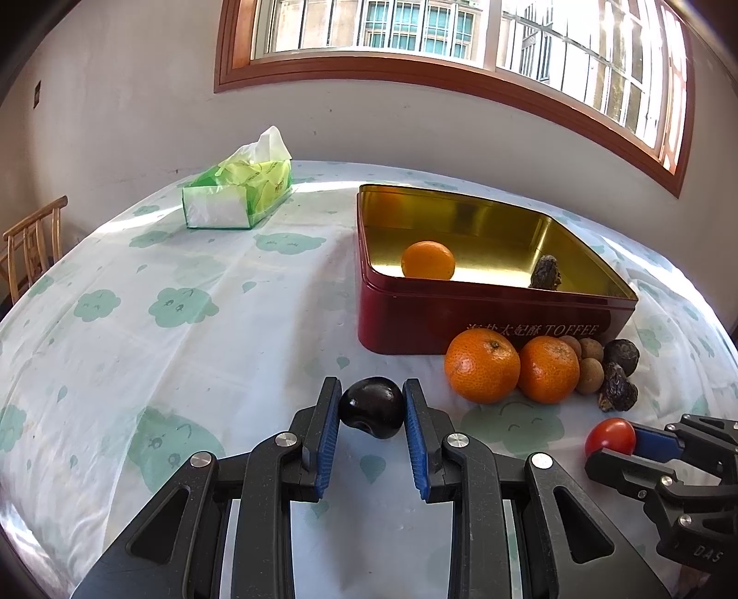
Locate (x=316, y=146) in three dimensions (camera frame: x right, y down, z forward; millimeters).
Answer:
(-144, -441, 652)

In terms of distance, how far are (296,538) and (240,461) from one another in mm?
45

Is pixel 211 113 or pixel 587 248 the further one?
pixel 211 113

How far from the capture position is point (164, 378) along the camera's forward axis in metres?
0.128

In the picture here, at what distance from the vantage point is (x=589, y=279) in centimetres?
22.7

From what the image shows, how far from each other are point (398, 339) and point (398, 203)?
18.1cm

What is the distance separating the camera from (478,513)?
5.0 centimetres

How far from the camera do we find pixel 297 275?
217 mm

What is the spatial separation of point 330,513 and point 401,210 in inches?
10.86

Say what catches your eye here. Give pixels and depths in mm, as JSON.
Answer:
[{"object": "dark wrinkled fruit", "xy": [545, 273], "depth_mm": 210}, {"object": "red toffee tin", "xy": [489, 318], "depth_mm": 150}, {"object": "dark plum", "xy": [371, 408], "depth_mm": 107}]

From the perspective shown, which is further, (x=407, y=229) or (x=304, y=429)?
(x=407, y=229)

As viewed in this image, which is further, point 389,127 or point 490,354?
point 389,127

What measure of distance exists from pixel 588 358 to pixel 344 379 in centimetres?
15.6

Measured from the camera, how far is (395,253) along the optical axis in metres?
0.256

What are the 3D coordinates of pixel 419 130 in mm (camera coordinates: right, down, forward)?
(123, -452, 593)

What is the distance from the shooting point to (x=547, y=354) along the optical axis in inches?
5.28

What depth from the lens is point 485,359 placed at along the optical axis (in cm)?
12.8

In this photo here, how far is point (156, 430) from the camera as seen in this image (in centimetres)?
10.5
